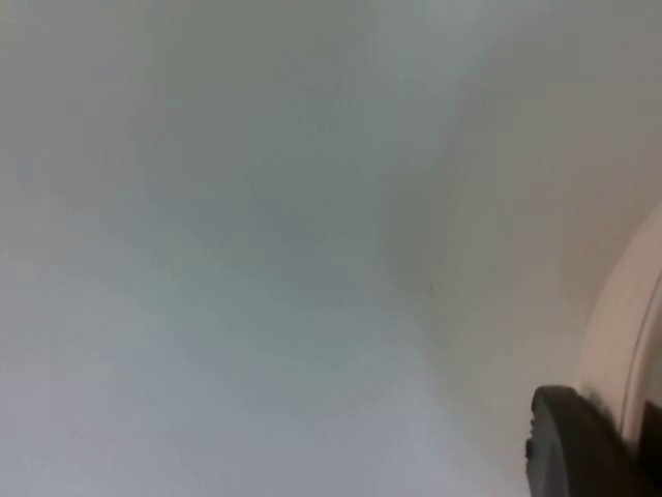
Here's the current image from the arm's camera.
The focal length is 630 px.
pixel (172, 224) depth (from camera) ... 15.4 cm
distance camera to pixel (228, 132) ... 15.0 cm
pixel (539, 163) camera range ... 15.1 cm
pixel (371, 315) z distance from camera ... 15.8 cm
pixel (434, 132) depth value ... 15.0 cm
